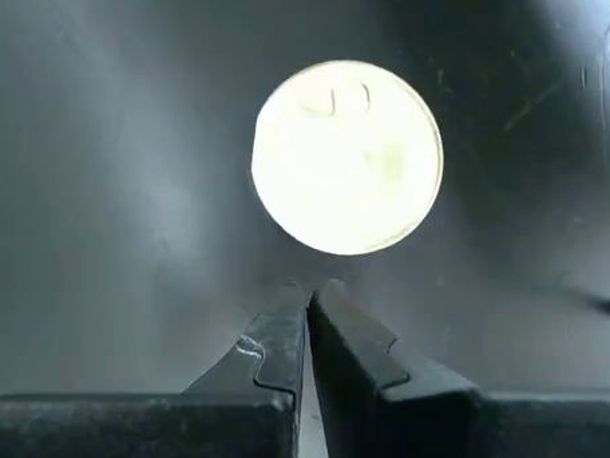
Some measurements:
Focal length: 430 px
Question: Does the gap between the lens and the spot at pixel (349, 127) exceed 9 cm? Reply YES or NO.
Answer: YES

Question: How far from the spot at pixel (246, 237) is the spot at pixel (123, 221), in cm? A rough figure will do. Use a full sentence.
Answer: A string stretched from the spot at pixel (123, 221) to the spot at pixel (246, 237) would measure 7 cm.

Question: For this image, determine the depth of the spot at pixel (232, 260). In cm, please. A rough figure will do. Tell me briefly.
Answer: The depth of the spot at pixel (232, 260) is 23 cm.

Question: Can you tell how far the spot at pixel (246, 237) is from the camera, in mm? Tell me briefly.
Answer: The spot at pixel (246, 237) sits 231 mm from the camera.

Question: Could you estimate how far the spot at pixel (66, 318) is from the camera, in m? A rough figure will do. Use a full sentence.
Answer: The spot at pixel (66, 318) has a depth from the camera of 0.22 m.

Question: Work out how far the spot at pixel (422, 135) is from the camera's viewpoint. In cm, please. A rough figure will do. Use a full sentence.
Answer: The camera is separated from the spot at pixel (422, 135) by 20 cm.

